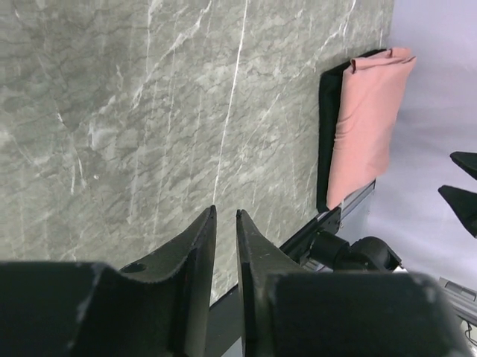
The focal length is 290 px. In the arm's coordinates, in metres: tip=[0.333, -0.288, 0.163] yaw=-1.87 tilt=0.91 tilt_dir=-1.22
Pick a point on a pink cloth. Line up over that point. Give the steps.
Pink cloth: pixel (375, 79)
Spot straight below the gripper: (106, 154)
Error right in the picture ≈ 0.394 m
Error up in the picture ≈ 0.052 m
Picture right, in the arm's axes = (cos(yaw), sin(yaw)) = (cos(-1.87), sin(-1.87)) = (-0.295, -0.956)
Picture up, in the arm's axes = (-sin(yaw), cos(yaw)) = (0.956, -0.295)
Move = error right * picture right + error up * picture up = 0.394 * (-0.295, -0.956) + 0.052 * (0.956, -0.295) = (-0.067, -0.392) m
Goal = tip + move = (0.333, -0.288) + (-0.067, -0.392) = (0.266, -0.680) m
Length of the move = sqrt((-0.067)^2 + (-0.392)^2) = 0.398 m
Lined up before moving (within 0.02 m)? 0.398 >= 0.02, so no
